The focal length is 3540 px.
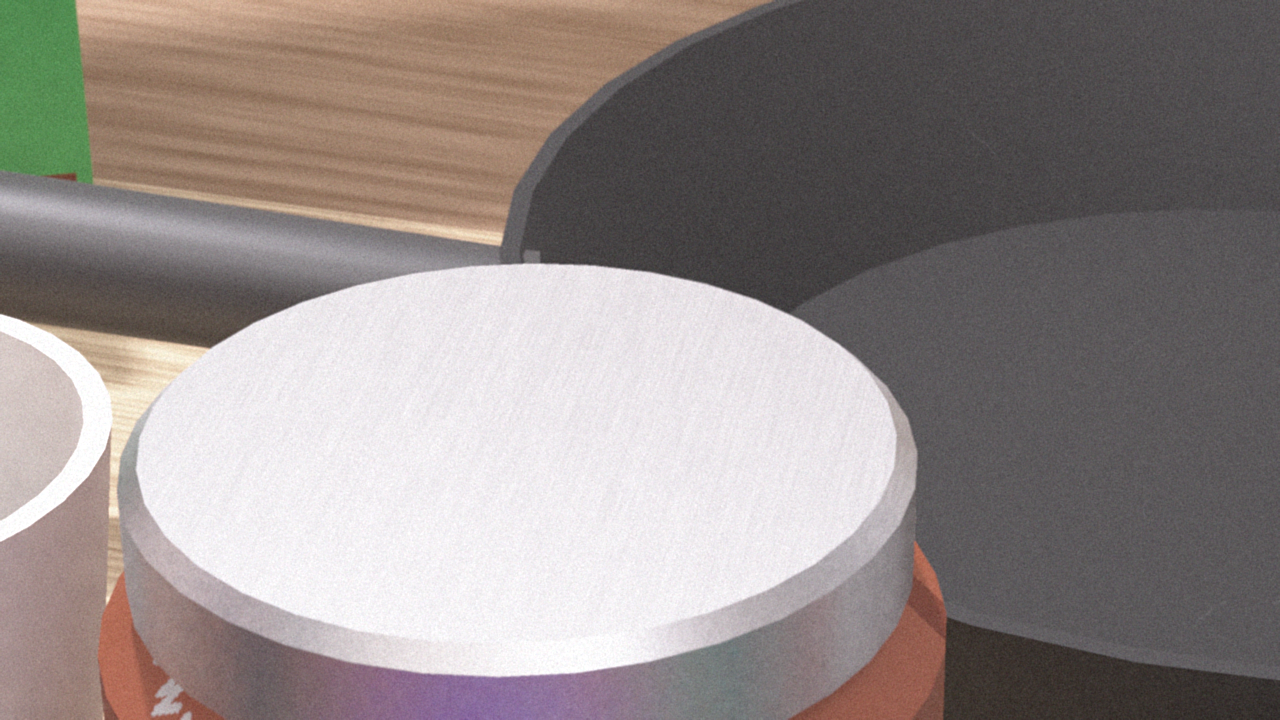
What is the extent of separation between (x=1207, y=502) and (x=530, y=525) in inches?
9.40

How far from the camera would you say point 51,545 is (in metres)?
0.374

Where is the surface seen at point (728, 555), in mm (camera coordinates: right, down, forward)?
(8, 17, 315)

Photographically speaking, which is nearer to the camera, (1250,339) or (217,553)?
(217,553)

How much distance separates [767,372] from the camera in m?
0.345

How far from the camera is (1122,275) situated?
0.605 metres

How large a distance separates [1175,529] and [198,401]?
228mm

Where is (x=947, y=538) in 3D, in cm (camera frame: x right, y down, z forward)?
(4.6, 2.7, 53.0)

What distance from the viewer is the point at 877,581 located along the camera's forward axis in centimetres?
32.1

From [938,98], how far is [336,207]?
11.2cm

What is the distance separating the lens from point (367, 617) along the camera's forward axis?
0.307m

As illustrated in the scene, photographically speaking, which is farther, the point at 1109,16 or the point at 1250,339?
the point at 1109,16

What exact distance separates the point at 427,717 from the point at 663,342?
60 mm

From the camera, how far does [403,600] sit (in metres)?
0.309

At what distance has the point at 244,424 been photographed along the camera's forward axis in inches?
13.26

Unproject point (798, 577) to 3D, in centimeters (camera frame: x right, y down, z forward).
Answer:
(1.4, 1.9, 31.2)

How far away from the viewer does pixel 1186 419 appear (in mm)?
561

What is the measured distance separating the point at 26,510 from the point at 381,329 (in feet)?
0.153

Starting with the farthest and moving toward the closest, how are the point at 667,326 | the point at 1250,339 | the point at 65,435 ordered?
1. the point at 1250,339
2. the point at 65,435
3. the point at 667,326

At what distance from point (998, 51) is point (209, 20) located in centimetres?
18.0

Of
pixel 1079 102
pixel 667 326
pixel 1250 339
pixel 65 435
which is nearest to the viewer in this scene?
pixel 667 326

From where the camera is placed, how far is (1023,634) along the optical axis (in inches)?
17.01
